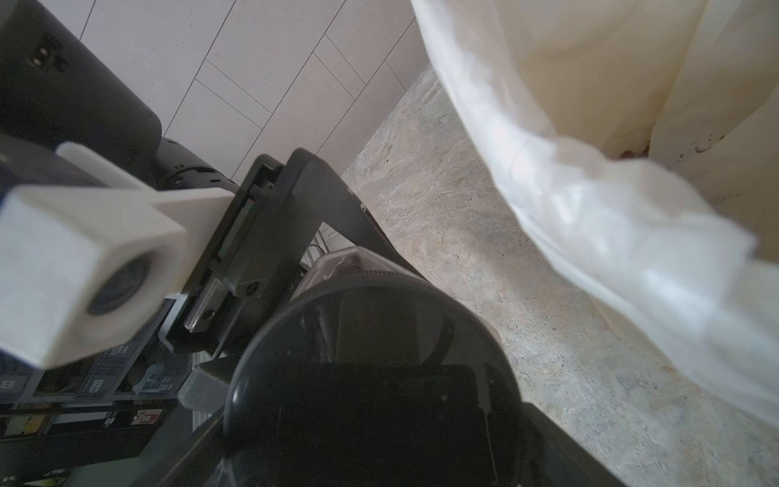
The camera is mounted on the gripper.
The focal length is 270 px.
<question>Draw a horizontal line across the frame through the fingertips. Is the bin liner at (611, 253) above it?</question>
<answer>yes</answer>
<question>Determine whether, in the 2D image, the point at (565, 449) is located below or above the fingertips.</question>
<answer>below</answer>
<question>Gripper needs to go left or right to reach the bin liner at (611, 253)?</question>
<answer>right</answer>
